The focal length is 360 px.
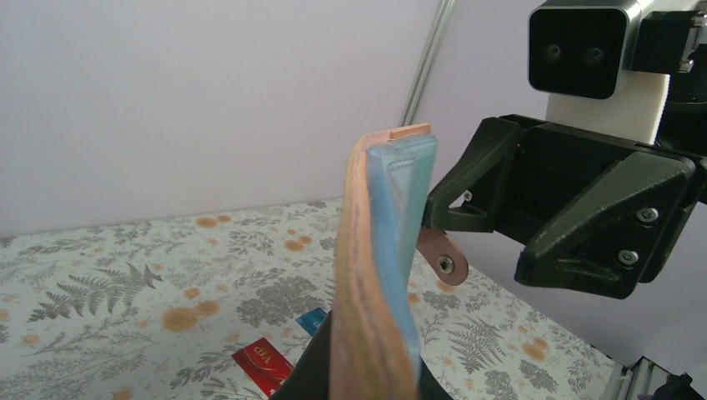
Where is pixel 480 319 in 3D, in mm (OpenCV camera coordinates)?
(239, 229, 684)

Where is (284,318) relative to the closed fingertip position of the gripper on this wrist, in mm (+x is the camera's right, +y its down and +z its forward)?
(-108, 147, 449)

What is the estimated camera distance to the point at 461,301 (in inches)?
28.35

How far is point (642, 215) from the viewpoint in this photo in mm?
150

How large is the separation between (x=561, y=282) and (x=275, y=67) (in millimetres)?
673

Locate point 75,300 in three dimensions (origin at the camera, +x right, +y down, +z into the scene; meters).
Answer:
(-0.365, 0.132, 0.466)

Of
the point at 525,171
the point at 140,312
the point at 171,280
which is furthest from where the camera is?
the point at 171,280

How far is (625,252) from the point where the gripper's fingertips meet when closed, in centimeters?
13.5

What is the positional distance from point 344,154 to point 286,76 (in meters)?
0.28

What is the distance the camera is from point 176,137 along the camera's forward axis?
0.64 meters

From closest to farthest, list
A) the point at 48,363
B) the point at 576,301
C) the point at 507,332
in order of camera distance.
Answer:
the point at 48,363 < the point at 507,332 < the point at 576,301

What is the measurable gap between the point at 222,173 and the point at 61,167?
0.851 feet

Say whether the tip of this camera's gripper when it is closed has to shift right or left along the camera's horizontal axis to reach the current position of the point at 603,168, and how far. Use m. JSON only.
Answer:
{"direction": "right", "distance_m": 0.115}

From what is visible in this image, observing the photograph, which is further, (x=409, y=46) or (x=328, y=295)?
(x=409, y=46)

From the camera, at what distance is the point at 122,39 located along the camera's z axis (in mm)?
520

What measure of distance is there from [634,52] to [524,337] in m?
0.64

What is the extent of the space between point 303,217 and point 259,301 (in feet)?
1.03

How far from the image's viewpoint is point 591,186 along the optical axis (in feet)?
0.48

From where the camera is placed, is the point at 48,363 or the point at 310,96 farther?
the point at 310,96

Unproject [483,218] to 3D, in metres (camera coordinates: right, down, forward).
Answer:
(0.071, 0.011, 0.201)

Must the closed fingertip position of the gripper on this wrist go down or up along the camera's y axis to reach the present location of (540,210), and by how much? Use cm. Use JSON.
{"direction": "up", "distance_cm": 2.8}

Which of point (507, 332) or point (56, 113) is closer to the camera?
point (56, 113)

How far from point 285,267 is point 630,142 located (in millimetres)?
573

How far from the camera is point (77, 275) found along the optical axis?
1.655 ft

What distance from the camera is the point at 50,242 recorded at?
0.55m

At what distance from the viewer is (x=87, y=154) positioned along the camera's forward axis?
1.831ft

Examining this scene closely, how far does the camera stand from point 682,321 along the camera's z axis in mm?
667
